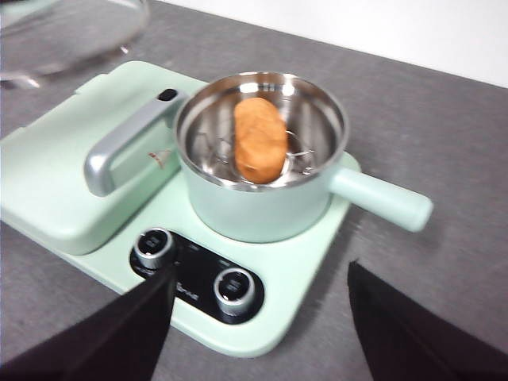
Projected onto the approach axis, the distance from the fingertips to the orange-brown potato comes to 20.7 cm.
